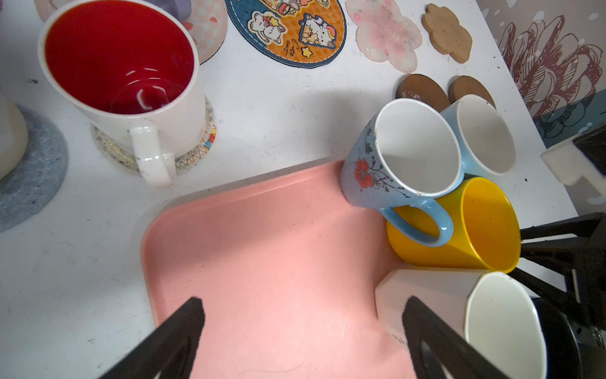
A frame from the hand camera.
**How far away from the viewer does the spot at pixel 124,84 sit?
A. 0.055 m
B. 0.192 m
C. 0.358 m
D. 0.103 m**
B. 0.192 m

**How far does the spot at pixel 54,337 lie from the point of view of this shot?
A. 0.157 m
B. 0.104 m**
A. 0.157 m

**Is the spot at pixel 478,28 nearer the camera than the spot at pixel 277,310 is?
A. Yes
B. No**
B. No

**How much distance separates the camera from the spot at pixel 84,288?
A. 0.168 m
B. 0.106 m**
A. 0.168 m

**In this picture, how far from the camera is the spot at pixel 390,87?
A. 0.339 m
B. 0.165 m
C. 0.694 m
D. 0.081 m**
A. 0.339 m

